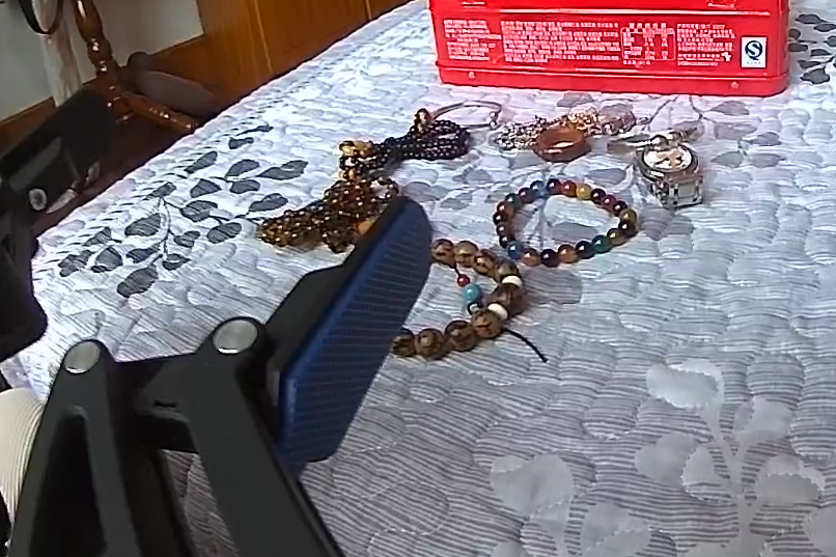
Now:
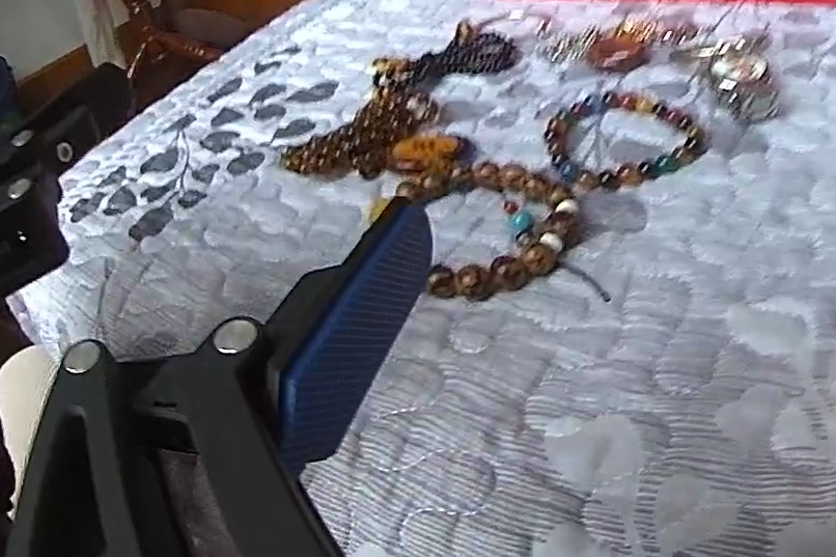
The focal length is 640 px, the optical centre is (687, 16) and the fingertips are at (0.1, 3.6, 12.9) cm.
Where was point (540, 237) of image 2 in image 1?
[488, 306]
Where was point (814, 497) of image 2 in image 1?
[717, 524]
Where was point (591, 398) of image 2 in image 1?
[530, 441]
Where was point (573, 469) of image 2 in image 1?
[513, 498]
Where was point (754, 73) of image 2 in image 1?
[681, 163]
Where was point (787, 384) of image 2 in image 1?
[698, 432]
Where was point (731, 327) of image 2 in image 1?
[651, 384]
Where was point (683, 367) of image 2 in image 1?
[608, 417]
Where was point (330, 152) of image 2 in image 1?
[302, 227]
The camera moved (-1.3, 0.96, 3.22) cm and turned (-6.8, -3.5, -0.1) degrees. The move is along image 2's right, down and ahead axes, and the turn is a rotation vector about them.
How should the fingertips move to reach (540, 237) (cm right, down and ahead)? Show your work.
In image 1: (488, 306)
Lens distortion: too large to triangulate
Estimated depth ≈ 20.1 cm
Right of the camera ≈ -4.9 cm
Down from the camera ≈ 7.4 cm
Offset = (right, down, depth) − fingertips = (-4.9, 7.4, 20.1) − (0.1, 3.6, 12.9) = (-5.0, 3.8, 7.2) cm
Would the fingertips close on that exact spot? no
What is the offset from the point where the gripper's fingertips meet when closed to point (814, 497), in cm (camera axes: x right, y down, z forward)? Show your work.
In image 1: (717, 524)
Lens distortion: too large to triangulate
Estimated depth ≈ 11.5 cm
Right of the camera ≈ 2.9 cm
Down from the camera ≈ 11.1 cm
Offset = (right, down, depth) − fingertips = (2.9, 11.1, 11.5) − (0.1, 3.6, 12.9) = (2.8, 7.5, -1.4) cm
Would the fingertips close on that exact spot? no
